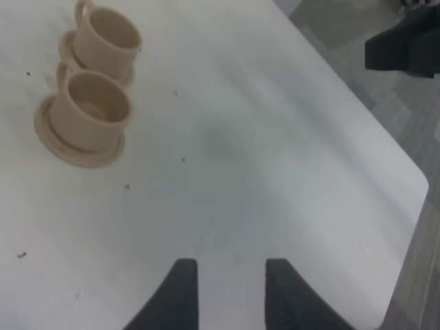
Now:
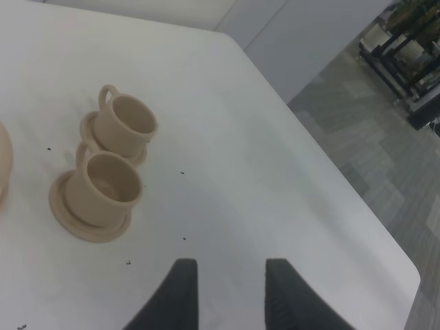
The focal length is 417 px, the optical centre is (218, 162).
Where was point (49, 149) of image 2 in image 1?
[28, 74]
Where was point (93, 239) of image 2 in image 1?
[88, 164]
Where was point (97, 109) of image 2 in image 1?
[75, 27]
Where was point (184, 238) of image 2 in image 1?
[182, 160]
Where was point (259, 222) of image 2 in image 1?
[261, 138]
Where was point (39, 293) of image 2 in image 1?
[37, 221]
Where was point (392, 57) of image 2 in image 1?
out of view
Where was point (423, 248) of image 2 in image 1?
[431, 159]
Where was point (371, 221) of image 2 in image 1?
[378, 130]
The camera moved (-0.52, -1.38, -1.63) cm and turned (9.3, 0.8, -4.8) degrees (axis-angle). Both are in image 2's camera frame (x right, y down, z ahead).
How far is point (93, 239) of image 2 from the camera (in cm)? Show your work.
Same point in image 1: (88, 164)
Lens distortion: small
Corrected for the turn = (88, 164) rotated by (-9.3, -0.8, 4.8) degrees = (77, 221)
Parallax in y = 221 - 239 = -18 px
Pixels from centre = 221 - 162 = 59 px
Depth = (focal length * move down - pixels from centre * move ahead) / parallax = (417 * (-1.38) - 59 * (-1.63)) / (-18) = (-575.46 - (-96.17)) / (-18) = -479.29 / (-18) = 26.6 cm
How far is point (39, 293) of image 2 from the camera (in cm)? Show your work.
Same point in image 1: (37, 221)
Lens distortion: small
Corrected for the turn = (37, 221) rotated by (-9.3, -0.8, 4.8) degrees = (16, 276)
Parallax in x = 16 - 39 = -23 px
Pixels from centre = 16 - 218 = -202 px
Depth = (focal length * move right - pixels from centre * move ahead) / parallax = (417 * (-0.52) - (-202) * (-1.63)) / (-23) = (-216.84 - 329.26) / (-23) = -546.1 / (-23) = 23.7 cm
